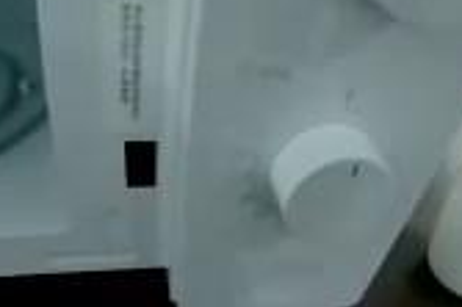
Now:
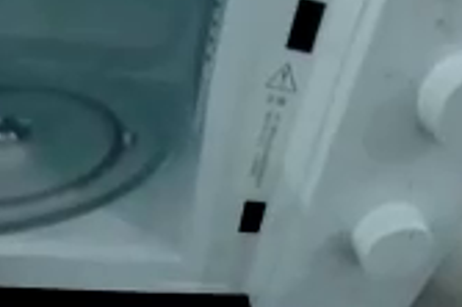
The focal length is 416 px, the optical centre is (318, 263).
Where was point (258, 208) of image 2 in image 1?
[146, 150]
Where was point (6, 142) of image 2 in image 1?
out of view
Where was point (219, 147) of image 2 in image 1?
[70, 67]
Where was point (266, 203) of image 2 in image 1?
[156, 141]
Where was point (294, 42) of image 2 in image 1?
out of view
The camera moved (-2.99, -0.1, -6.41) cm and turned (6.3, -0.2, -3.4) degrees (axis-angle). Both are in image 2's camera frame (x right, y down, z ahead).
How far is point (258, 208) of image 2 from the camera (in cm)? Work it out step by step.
Same point in image 1: (146, 150)
Lens distortion: too large to triangulate
Depth by eye ≈ 21.5 cm
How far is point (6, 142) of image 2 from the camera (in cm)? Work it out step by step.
Same point in image 1: out of view, so can't triangulate
Depth by eye ≈ 24.8 cm
